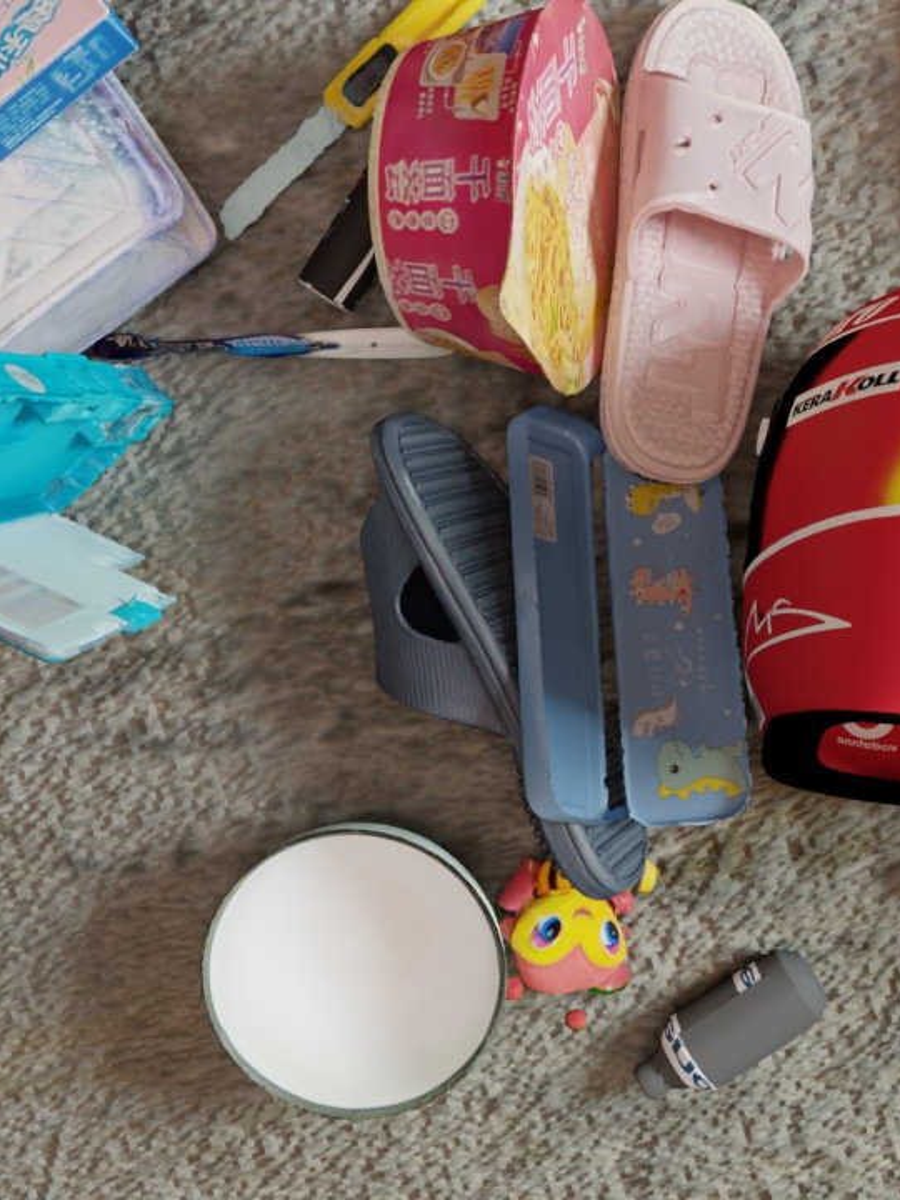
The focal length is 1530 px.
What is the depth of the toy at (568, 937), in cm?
81.5
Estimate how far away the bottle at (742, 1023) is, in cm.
82.5
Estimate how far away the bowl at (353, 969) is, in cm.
80.0
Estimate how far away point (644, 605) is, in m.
0.733
